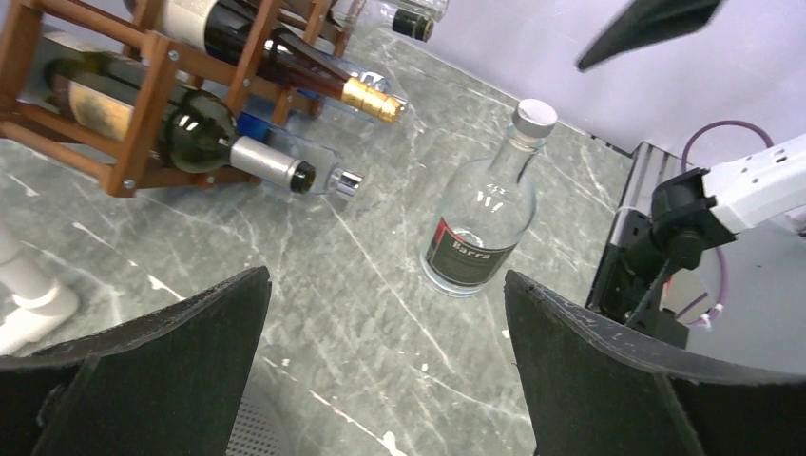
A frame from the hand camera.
Best lateral move for the gripper to line up with the wine rack seen at [31, 125]: left.
Along the image's vertical axis, the grey perforated round disc is displaced from the silver cap seen at [535, 114] in this direction: down.
The silver cap seen at [535, 114], compared to the grey perforated round disc, appears on the right side in the image.
The way the wine rack seen at [31, 125] must go, vertically in the frame, to land at the grey perforated round disc is down.
